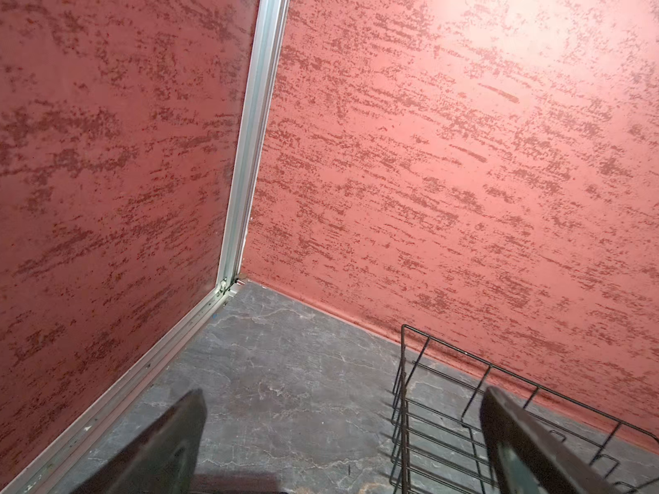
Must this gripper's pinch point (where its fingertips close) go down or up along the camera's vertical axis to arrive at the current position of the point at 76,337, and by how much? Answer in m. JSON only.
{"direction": "down", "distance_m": 0.044}

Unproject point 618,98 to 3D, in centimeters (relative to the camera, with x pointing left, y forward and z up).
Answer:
(-40.9, 37.2, 19.6)

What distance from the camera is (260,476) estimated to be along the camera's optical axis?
1.098ft

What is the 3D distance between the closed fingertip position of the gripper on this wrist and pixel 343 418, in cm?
38.1

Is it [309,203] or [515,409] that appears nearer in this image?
[515,409]

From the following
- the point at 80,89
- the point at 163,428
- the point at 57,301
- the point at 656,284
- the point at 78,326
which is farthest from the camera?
the point at 656,284

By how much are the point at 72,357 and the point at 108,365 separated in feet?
0.239

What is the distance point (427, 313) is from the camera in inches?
22.81

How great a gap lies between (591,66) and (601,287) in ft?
1.130

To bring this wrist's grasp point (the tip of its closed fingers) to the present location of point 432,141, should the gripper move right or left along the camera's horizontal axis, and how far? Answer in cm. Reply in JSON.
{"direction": "right", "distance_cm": 16.8}

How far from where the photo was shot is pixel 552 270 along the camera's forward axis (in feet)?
1.583

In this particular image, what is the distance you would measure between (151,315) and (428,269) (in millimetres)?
484

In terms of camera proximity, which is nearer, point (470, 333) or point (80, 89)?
point (80, 89)

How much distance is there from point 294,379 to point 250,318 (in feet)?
0.467

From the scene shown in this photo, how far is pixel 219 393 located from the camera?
0.400 metres

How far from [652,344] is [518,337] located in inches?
8.93

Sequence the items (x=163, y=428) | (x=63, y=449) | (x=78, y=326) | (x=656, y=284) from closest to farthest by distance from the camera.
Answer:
(x=163, y=428) < (x=78, y=326) < (x=63, y=449) < (x=656, y=284)

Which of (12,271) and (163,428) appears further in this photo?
(12,271)

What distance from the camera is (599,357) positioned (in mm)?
527

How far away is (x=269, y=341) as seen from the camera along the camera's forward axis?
19.75 inches

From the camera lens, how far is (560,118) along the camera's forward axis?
397mm

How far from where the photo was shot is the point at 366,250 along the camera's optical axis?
558mm

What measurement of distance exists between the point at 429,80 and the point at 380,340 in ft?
1.510

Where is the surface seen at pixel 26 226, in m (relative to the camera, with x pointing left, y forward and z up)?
(0.245, 0.236, 0.015)

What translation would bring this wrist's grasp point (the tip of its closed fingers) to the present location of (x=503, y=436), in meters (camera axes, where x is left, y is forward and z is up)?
(-0.049, -0.013, -0.003)

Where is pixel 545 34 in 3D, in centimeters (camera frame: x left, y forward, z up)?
(-29.8, 36.7, 27.4)

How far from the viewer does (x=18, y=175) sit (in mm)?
218
